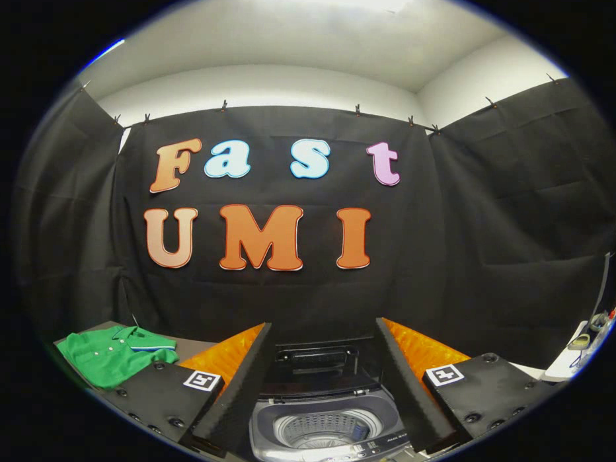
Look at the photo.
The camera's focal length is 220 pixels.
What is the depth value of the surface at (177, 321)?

about 0.927 m

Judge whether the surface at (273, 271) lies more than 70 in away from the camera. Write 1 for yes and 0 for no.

0

